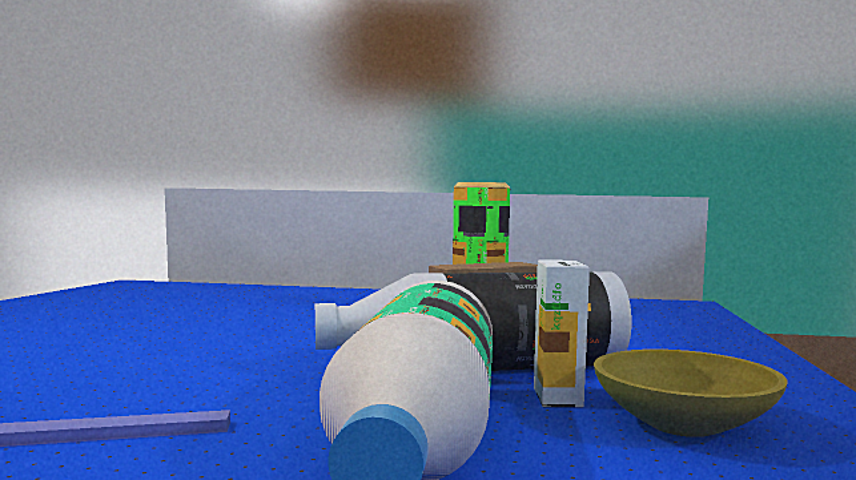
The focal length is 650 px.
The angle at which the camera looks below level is 3°.
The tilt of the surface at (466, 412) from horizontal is 86°.
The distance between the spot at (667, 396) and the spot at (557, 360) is 80mm.
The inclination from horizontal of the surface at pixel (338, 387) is 66°.
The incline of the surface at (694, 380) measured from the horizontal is 44°.
